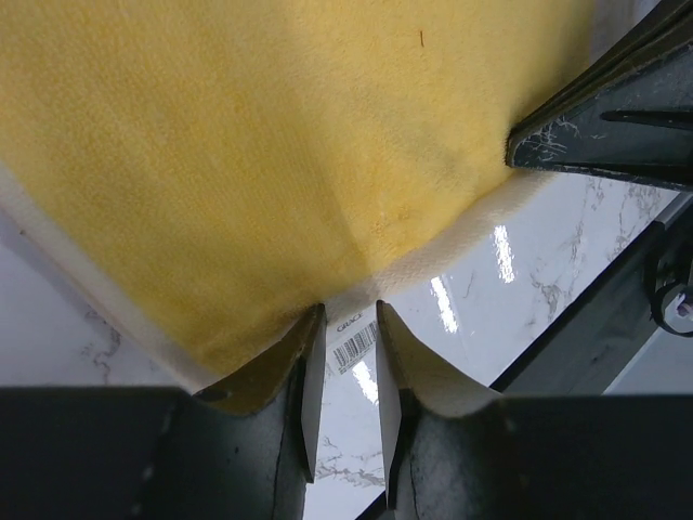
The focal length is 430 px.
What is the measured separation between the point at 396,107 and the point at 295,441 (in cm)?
10.6

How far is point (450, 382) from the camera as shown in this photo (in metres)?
0.081

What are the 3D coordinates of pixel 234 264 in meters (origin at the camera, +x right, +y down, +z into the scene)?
(-0.036, 0.001, 0.129)

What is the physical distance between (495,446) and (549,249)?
217 mm

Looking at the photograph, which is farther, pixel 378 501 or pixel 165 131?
pixel 378 501

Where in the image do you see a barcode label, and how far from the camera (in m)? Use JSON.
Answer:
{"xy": [352, 345], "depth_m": 0.171}

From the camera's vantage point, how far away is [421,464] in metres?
0.064

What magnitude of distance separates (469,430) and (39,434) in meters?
0.038

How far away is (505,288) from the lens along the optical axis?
222 millimetres

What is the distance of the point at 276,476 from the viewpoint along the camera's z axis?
70 mm

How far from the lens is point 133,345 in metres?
0.122

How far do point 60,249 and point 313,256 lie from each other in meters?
0.072

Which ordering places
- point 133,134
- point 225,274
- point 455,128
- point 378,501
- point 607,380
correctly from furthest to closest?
point 607,380
point 378,501
point 455,128
point 225,274
point 133,134

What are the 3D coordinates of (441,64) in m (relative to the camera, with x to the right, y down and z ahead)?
(0.030, -0.067, 0.144)

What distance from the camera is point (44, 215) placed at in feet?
0.323

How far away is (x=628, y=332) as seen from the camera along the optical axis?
1.089 ft

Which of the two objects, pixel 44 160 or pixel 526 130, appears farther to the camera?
pixel 526 130

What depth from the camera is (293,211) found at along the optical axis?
135 mm
